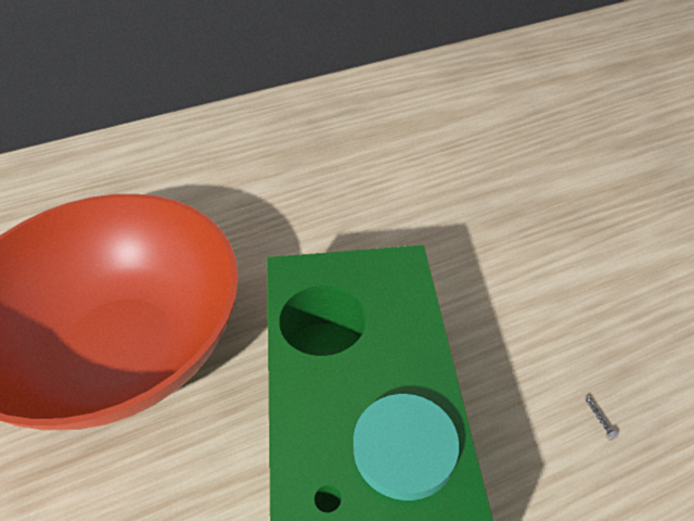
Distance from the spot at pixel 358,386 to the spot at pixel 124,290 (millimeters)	173
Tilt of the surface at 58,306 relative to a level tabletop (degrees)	36
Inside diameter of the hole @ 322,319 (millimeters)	39
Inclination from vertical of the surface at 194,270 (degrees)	41
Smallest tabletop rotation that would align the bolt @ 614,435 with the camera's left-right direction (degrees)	72
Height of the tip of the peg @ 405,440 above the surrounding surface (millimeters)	7
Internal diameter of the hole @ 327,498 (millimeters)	10
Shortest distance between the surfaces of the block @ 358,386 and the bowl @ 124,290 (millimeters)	15
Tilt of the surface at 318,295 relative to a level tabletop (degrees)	90
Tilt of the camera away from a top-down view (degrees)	42
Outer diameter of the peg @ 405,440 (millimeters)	39
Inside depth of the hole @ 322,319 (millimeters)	30
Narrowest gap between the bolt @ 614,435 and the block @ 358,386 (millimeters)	74
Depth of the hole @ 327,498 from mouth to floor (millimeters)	16
